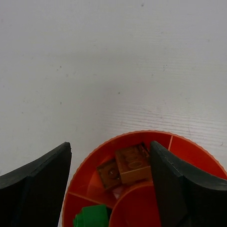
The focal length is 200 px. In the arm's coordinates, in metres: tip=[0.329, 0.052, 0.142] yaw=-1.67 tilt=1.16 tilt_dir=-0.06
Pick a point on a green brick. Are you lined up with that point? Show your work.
Green brick: at (90, 220)
Spot straight below the gripper: (117, 154)
Offset right in the picture ≈ -0.017 m
Offset up in the picture ≈ -0.054 m
Picture right, in the arm's axes = (cos(yaw), sin(yaw)) = (cos(-1.67), sin(-1.67)) = (-0.099, -0.995)
Picture up, in the arm's axes = (-sin(yaw), cos(yaw)) = (0.995, -0.099)
Move = offset right · picture right + offset up · picture up = -0.017 · (-0.099, -0.995) + (-0.054) · (0.995, -0.099) = (-0.052, 0.022) m
Goal = tip + move = (0.329, 0.052) + (-0.052, 0.022) = (0.277, 0.074) m
Distance to move = √((-0.052)² + 0.022²) = 0.056 m
Lined up (within 0.02 m)? 0.056 ≥ 0.02, so no
